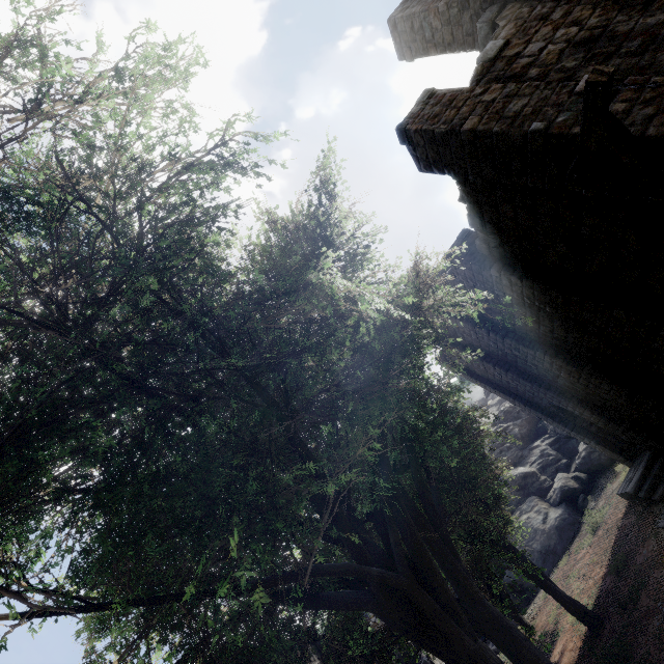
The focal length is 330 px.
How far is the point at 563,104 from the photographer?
5.89 m

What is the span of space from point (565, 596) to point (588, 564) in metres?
5.60

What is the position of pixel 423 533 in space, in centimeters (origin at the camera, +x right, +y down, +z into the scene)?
(156, 342, 562)

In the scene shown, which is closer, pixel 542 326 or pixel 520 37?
pixel 520 37

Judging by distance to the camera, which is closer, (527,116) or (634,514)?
(527,116)

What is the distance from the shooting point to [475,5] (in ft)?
29.8

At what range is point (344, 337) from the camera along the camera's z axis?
174 inches

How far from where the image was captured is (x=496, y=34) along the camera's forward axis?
8180mm

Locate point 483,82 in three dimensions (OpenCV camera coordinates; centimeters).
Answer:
(347, -570, 759)

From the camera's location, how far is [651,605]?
9.59 m

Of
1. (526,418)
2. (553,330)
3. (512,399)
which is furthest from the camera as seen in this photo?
(526,418)

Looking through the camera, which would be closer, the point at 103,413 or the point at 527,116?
the point at 103,413

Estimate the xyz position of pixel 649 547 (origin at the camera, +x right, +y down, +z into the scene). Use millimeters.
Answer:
(11307, 7655, 11805)

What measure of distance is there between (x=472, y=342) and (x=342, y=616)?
46.8 feet

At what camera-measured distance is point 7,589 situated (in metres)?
2.04

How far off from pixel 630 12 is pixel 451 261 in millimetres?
6630

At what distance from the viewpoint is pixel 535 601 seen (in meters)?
21.0

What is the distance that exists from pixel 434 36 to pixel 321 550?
14198 mm

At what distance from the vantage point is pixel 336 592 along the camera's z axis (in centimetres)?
441

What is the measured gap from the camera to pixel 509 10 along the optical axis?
836 centimetres

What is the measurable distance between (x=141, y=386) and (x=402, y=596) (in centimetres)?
402

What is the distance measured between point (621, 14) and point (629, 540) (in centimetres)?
1778

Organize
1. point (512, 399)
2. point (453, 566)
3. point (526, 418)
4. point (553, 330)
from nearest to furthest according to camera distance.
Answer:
point (453, 566)
point (553, 330)
point (512, 399)
point (526, 418)
